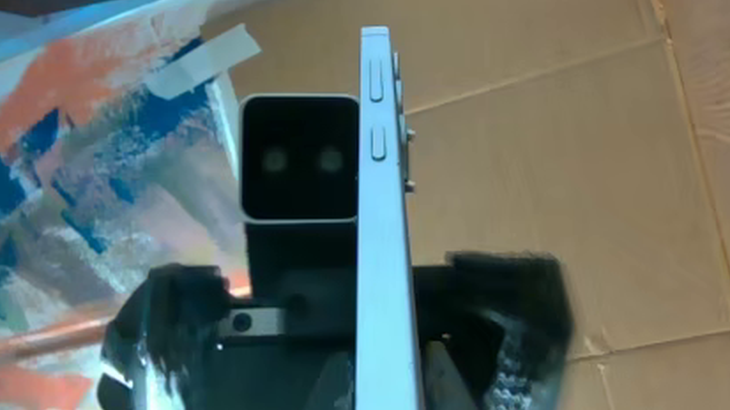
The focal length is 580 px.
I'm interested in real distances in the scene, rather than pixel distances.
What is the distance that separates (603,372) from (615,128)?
0.323 metres

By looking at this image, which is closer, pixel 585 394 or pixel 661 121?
pixel 661 121

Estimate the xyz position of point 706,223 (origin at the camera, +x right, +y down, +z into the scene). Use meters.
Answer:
(0.424, 0.023, 0.704)

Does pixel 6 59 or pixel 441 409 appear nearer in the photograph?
pixel 441 409

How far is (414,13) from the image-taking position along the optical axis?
0.750 meters

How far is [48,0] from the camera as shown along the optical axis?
861mm

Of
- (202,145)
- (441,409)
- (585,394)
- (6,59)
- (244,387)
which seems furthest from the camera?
(6,59)

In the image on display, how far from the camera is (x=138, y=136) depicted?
0.869 metres

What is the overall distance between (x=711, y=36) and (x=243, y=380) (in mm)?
587

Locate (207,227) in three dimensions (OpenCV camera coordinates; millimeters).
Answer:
(-236, 32, 865)

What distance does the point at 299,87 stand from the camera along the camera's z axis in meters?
0.800

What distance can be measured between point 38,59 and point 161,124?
0.235 meters

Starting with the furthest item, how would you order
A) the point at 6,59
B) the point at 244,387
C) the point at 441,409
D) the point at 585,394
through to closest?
the point at 6,59 > the point at 585,394 > the point at 244,387 > the point at 441,409

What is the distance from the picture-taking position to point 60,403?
3.227 ft

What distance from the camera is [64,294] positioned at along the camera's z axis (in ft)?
3.112

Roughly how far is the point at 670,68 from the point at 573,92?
116mm

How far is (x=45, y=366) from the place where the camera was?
0.981 m

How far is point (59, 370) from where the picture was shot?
975 mm

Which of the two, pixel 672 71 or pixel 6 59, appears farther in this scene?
pixel 6 59

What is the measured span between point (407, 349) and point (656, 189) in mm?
732

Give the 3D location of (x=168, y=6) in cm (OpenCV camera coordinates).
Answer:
(-28.4, -28.9, 82.2)

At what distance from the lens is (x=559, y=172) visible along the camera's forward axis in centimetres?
74.0

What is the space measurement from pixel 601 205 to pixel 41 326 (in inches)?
35.49
